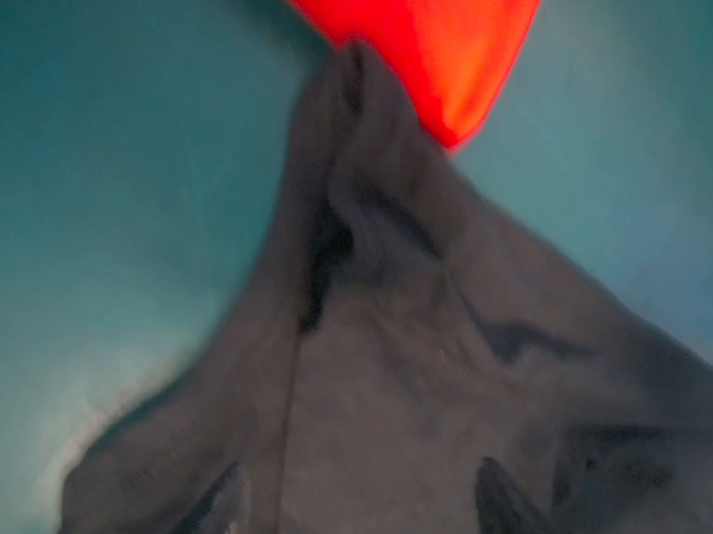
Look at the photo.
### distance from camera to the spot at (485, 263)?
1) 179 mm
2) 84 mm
1

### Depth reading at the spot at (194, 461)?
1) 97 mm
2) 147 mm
2

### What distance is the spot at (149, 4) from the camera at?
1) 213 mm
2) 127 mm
2

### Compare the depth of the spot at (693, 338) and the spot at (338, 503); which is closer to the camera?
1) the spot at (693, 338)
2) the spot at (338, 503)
2

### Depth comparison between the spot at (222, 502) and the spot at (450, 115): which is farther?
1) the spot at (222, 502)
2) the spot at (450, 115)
2

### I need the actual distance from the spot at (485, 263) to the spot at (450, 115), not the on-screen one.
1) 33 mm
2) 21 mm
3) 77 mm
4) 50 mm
3

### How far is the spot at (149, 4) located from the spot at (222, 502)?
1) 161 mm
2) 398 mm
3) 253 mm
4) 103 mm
1

